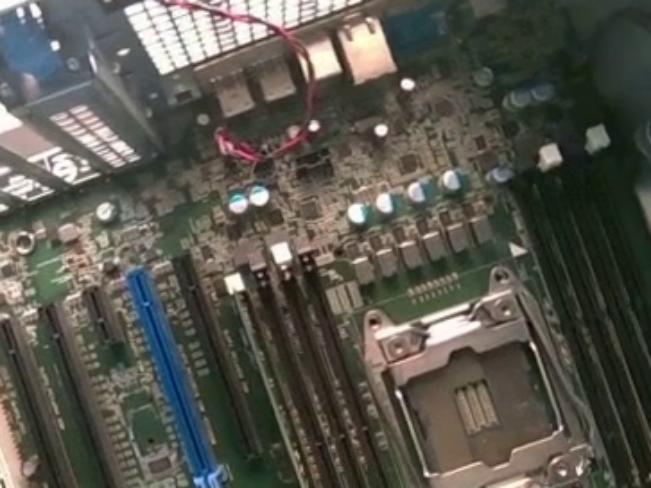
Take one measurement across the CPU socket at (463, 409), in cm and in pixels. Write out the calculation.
Actual size: about 7.3 cm
Edge pixels: (399, 432), (565, 375)
Size in the image = sqrt((565 - 399)^2 + (432 - 375)^2) = 176 px
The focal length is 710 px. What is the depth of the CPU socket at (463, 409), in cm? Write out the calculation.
Distance from the camera = focal length * actual size / size in the image = 710 * 7.3 / 176 = 29.4 cm
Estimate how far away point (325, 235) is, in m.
0.303
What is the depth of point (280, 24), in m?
0.260
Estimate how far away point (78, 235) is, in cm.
30.7
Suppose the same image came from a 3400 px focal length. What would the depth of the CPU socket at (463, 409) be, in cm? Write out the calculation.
Distance from the camera = focal length * actual size / size in the image = 3400 * 7.3 / 176 = 141.0 cm
